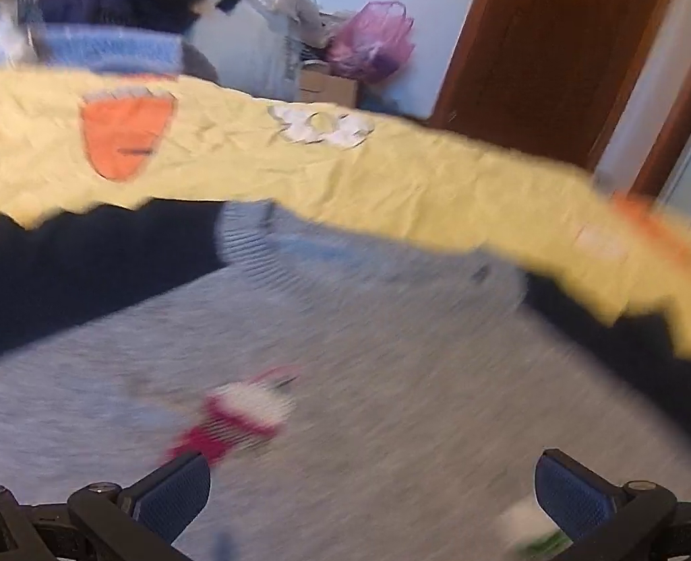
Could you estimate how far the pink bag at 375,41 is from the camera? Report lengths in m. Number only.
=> 1.706
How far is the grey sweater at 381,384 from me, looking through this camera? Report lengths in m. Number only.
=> 0.238
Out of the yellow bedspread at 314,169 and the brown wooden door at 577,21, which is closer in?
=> yellow bedspread
